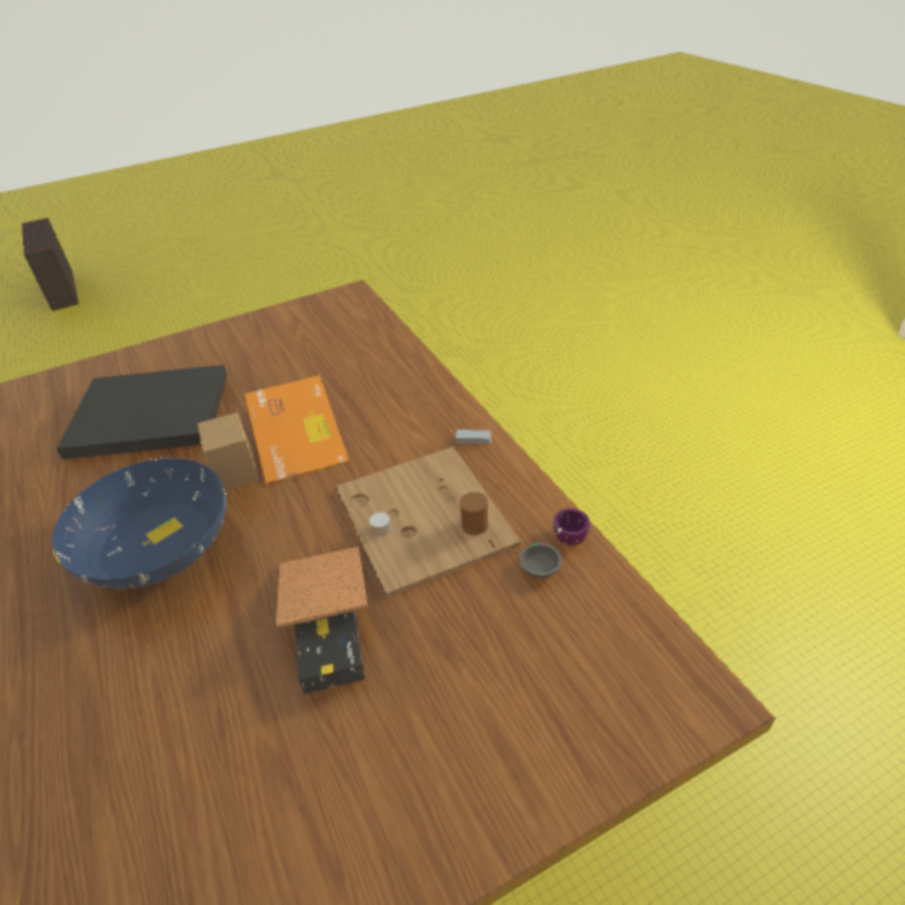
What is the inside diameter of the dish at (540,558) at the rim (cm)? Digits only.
4.6
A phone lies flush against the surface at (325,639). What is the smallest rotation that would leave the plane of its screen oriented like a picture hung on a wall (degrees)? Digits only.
90
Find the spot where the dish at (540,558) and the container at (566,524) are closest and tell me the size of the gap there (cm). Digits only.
2.2
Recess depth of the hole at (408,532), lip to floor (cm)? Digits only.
0.8
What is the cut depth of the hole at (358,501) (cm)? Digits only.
0.6
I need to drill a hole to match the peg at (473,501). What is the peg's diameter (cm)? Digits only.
3.6
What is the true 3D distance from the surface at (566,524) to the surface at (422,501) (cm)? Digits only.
20.1
